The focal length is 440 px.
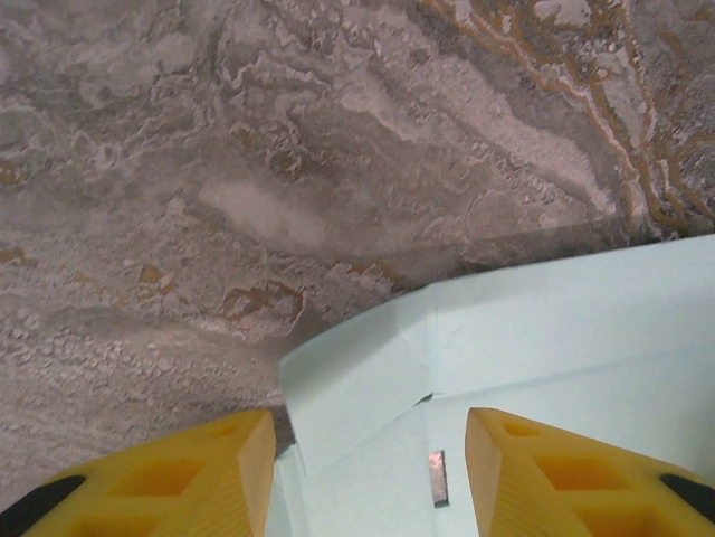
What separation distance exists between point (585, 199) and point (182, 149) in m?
0.113

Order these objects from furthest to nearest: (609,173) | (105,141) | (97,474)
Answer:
(609,173) > (105,141) > (97,474)

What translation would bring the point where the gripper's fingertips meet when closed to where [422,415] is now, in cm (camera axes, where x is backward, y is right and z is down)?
(-4.0, 1.7, 0.9)

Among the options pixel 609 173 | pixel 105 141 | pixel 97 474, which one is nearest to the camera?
pixel 97 474

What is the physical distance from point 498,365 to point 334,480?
61mm

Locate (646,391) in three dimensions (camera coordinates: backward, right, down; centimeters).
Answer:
(-14.5, 9.5, 4.1)

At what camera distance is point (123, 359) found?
0.381ft

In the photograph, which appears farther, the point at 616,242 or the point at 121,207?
the point at 616,242

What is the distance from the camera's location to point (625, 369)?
14.2 cm

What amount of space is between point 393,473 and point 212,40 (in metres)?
0.131

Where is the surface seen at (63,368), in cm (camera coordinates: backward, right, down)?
(-11.4, -7.9, 2.6)

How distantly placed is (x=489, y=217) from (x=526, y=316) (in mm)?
31

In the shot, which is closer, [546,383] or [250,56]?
[250,56]

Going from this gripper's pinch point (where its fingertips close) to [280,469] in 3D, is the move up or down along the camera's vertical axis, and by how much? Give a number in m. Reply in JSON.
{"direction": "down", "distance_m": 0.024}

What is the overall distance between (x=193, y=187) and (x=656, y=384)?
0.514 feet

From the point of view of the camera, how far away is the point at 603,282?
0.128 meters

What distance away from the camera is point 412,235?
0.123 metres

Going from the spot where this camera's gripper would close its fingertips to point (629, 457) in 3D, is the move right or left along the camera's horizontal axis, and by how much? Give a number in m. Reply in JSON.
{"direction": "right", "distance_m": 0.041}

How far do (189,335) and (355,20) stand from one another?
0.304 ft

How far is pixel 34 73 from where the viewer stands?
0.332 ft

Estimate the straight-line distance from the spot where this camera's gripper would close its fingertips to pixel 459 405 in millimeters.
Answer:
51

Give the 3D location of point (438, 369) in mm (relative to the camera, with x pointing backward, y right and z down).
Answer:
(-128, 22, 29)

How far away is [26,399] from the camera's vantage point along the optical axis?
0.114 m

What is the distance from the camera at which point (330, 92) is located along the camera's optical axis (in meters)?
0.112

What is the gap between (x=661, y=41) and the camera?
124 mm

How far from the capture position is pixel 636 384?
144 mm
